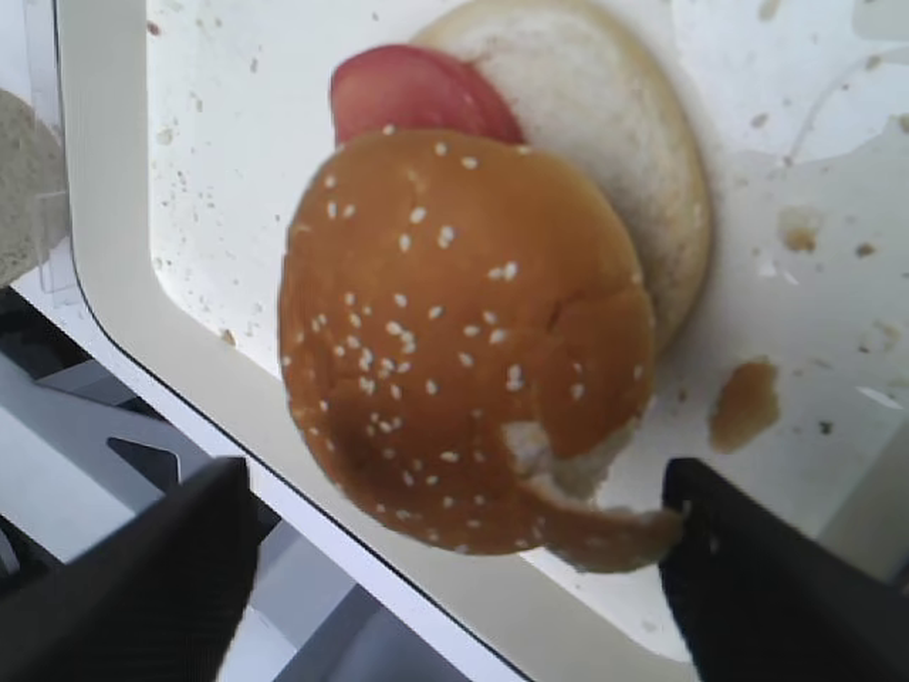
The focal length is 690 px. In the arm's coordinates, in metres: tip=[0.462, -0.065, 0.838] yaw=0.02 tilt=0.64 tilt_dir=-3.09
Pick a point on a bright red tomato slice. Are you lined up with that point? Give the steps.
Bright red tomato slice: pixel (406, 93)
Where the gripper would land if lowered straight down: (470, 499)
Gap right in the image ~ -0.040 m
Gap up in the image ~ 0.064 m
Image right, in the arm's axes = (cos(yaw), sin(yaw)) = (cos(0.02), sin(0.02)) = (1.000, 0.020)
Image up, in the arm's axes = (-sin(yaw), cos(yaw)) = (-0.020, 1.000)
Move = gap right * image right + gap up * image up = -0.040 * (1.000, 0.020) + 0.064 * (-0.020, 1.000) = (-0.041, 0.063) m
Goal = tip + move = (0.462, -0.065) + (-0.041, 0.063) = (0.421, -0.002) m
Length of the move = sqrt((-0.041)**2 + 0.063**2) = 0.075 m
Lined up (within 0.02 m)? 0.075 >= 0.02, so no
